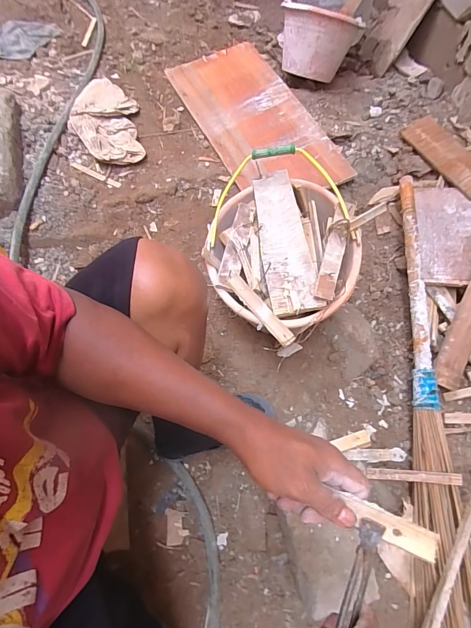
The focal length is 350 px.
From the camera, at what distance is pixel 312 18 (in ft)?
3.60

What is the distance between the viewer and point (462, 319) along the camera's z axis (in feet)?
2.61

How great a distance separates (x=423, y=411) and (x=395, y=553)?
277 millimetres

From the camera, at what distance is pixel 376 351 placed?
84.5cm

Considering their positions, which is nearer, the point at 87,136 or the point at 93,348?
the point at 93,348

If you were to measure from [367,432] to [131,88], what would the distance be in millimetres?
1298

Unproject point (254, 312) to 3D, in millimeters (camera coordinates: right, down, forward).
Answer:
(34, -1, 632)

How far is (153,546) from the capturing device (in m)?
0.69

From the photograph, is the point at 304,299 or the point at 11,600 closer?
the point at 11,600

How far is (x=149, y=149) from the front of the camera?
1.12m

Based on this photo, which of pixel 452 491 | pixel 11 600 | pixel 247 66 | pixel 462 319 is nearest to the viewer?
pixel 11 600

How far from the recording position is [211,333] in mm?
874

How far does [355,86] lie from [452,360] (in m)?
1.03

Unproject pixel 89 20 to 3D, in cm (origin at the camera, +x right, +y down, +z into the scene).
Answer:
(-57.4, -115.0, 143.4)

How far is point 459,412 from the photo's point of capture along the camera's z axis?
79.1cm

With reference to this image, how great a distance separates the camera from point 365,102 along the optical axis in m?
1.24

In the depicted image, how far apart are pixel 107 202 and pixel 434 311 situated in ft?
2.99

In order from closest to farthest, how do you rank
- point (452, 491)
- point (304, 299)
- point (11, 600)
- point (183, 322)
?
1. point (11, 600)
2. point (183, 322)
3. point (304, 299)
4. point (452, 491)

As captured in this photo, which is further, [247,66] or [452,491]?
[247,66]

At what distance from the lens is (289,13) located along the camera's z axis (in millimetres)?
1151

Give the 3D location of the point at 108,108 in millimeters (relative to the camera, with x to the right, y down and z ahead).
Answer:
(-400, -640, 1133)

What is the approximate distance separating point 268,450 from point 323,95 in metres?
1.28

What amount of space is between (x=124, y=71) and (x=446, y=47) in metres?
1.07
